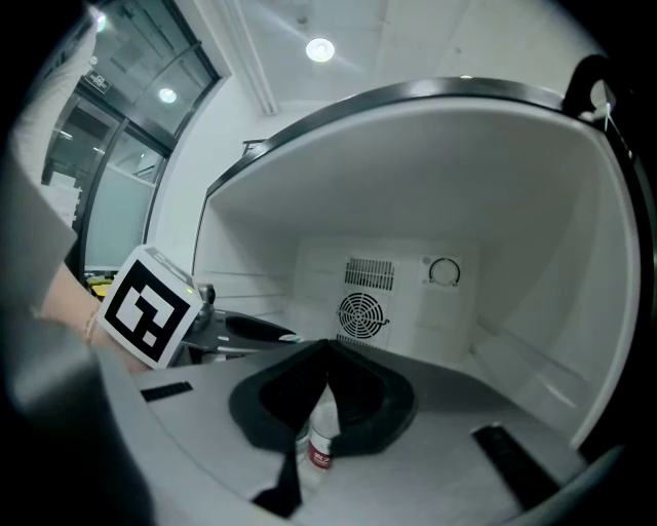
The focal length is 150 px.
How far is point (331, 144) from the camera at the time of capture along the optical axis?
7.8cm

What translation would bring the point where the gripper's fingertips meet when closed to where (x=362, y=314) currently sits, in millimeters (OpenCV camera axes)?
(61, 32, 147)

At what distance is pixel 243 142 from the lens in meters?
2.69

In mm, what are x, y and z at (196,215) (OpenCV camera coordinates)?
(-2322, -860, 2101)

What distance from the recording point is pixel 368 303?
254 mm

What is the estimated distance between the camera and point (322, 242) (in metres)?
0.32

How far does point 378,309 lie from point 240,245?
0.844ft

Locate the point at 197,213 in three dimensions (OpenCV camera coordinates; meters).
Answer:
(-2.314, -0.899, 2.111)

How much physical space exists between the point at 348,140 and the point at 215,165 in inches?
138.52

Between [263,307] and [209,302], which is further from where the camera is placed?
[263,307]

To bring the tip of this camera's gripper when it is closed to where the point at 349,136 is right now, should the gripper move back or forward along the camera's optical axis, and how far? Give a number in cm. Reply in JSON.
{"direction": "back", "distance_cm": 3.7}

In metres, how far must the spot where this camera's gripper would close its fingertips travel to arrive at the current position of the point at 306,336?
0.25

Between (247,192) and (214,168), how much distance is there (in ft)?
11.07

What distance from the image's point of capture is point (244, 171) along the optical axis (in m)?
0.12

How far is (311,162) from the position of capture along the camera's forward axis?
97 mm

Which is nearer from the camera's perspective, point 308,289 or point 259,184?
point 259,184

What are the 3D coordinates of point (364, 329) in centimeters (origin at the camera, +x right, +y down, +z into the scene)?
(5.7, 10.9, 24.9)

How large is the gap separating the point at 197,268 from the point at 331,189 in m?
0.22

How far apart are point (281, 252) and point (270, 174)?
0.714 ft

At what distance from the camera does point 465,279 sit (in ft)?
0.60

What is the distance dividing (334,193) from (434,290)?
0.20m

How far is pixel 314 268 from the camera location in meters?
0.33

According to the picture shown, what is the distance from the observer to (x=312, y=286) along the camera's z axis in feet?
1.07

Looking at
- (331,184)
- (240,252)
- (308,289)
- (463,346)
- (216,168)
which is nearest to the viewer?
(331,184)

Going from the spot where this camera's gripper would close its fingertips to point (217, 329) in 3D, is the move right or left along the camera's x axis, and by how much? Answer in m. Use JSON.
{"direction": "left", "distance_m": 0.101}

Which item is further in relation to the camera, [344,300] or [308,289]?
[308,289]

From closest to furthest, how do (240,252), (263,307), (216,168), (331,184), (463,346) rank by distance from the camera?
(331,184) < (463,346) < (240,252) < (263,307) < (216,168)
